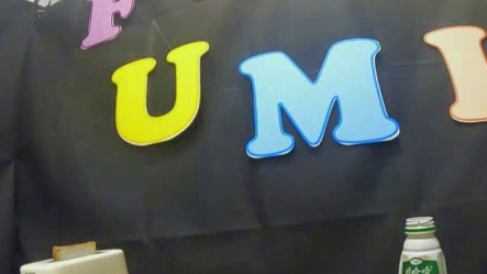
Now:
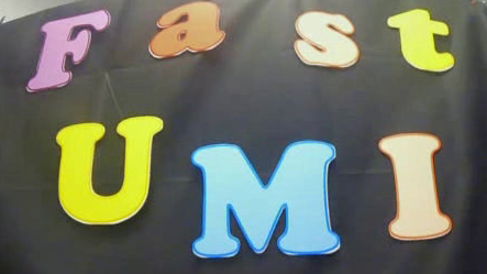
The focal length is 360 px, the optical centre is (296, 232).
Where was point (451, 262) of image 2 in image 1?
out of view
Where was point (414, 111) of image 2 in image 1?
[453, 9]
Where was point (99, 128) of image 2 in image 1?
[150, 61]
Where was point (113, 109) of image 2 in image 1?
[163, 46]
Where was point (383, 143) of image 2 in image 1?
[427, 37]
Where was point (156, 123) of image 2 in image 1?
[202, 46]
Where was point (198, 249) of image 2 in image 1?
[252, 150]
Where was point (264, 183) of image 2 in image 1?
[312, 79]
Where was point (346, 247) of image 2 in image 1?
[407, 133]
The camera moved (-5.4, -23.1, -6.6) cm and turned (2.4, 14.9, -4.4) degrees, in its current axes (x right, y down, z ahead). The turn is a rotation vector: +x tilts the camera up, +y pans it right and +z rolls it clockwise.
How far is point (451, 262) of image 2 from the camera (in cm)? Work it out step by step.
Match in image 1: out of view, so can't triangulate
Depth by eye: about 84.1 cm
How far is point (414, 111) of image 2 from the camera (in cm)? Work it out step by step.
Match in image 1: (453, 9)
Lens distortion: too large to triangulate
Depth by eye: about 85.0 cm
